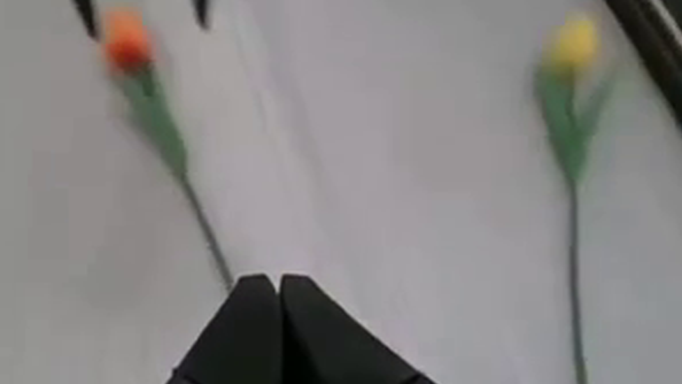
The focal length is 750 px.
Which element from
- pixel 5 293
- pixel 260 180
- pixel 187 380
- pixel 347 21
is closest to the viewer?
pixel 187 380

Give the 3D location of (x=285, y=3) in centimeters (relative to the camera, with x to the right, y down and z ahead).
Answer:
(-4.6, -15.3, 60.6)

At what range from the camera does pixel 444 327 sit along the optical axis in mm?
487

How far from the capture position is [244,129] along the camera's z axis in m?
0.537

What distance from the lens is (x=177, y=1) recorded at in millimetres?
591

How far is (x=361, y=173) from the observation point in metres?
0.535

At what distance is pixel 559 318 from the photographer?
504 mm

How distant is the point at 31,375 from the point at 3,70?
0.240 metres

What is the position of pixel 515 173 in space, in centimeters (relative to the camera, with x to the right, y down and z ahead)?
(11.9, -1.3, 55.6)

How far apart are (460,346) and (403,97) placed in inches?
7.55

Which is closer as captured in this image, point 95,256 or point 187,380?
point 187,380

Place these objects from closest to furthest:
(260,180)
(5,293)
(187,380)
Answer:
(187,380) < (5,293) < (260,180)

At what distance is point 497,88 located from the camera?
1.950ft

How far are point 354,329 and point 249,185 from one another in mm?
433

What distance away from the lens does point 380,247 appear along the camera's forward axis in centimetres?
50.7

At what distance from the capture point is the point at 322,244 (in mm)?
501

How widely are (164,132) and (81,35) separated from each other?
0.384ft

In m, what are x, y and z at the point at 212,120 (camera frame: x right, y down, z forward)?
(-0.095, -0.052, 0.537)

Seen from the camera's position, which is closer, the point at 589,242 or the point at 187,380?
the point at 187,380

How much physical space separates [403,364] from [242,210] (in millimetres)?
432

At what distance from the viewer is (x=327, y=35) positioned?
596 millimetres

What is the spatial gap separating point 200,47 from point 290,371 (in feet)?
1.694
